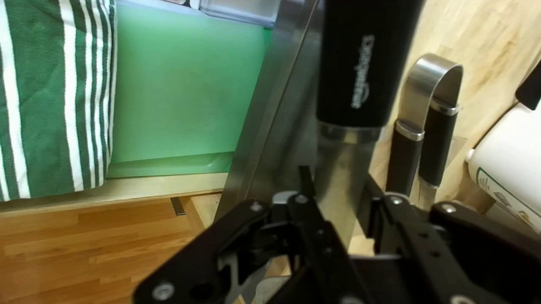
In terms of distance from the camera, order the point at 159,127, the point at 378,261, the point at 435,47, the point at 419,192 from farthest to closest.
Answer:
the point at 159,127 → the point at 419,192 → the point at 435,47 → the point at 378,261

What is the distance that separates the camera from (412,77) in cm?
26.6

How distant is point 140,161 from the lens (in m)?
0.629

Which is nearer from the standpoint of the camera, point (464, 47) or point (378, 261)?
point (378, 261)

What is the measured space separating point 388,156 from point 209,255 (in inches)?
10.53

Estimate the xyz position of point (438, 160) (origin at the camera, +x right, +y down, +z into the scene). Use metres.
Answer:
(0.184, 0.009, 0.343)

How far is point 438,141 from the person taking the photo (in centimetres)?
32.2

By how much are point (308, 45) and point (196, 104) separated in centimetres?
34.2

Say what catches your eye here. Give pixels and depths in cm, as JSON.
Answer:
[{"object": "white bucket", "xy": [507, 164], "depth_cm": 41.5}, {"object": "spatula", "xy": [356, 89], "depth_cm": 11.9}]

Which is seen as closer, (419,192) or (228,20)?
(419,192)

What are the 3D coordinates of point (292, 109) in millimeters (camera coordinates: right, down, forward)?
(24, -51, 363)

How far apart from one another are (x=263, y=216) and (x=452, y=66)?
0.217 metres

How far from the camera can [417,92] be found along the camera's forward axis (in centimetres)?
26.4

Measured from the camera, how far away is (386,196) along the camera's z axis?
5.07 inches

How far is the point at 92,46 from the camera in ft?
1.360

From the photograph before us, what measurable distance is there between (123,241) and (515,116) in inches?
70.58

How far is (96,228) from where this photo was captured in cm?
168.8

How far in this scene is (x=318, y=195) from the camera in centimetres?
15.0
